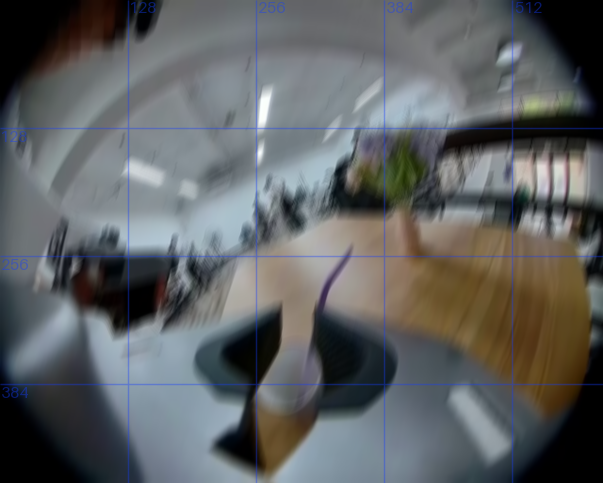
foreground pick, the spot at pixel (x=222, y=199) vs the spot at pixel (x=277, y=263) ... the spot at pixel (x=277, y=263)
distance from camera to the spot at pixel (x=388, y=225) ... 0.5 m
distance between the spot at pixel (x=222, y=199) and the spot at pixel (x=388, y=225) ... 5.9 m
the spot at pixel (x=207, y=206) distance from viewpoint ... 5.0 m
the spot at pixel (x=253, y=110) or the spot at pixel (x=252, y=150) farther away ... the spot at pixel (x=252, y=150)
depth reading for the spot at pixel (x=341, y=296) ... 0.3 m
